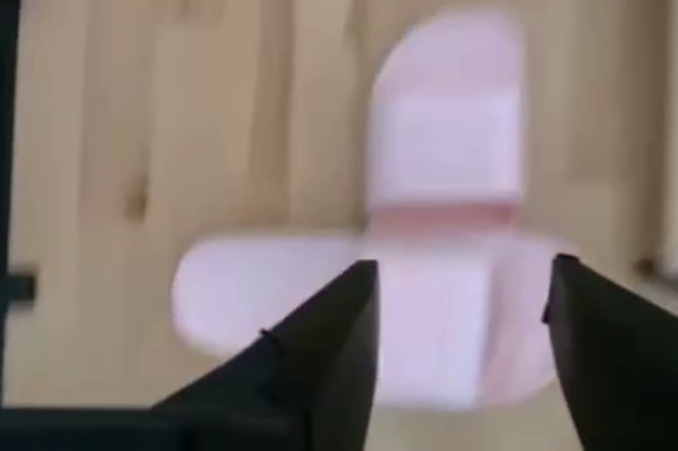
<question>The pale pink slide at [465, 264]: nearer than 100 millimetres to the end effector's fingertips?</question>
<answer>no</answer>
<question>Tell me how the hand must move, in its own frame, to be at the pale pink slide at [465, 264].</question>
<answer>right by 22 millimetres, then down by 99 millimetres, then forward by 191 millimetres</answer>
